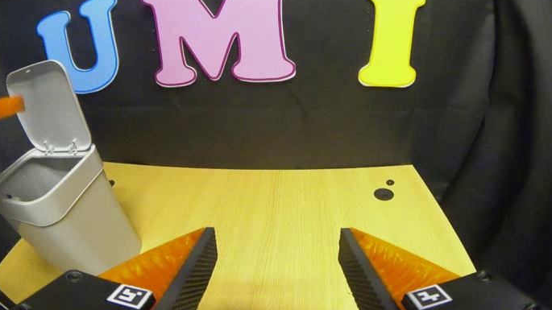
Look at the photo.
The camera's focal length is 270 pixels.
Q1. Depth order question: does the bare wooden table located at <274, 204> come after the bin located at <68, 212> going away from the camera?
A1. Yes.

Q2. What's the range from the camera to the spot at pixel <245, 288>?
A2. I'd say 43.1 cm.

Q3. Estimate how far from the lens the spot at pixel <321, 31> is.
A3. 52.5 cm or so.

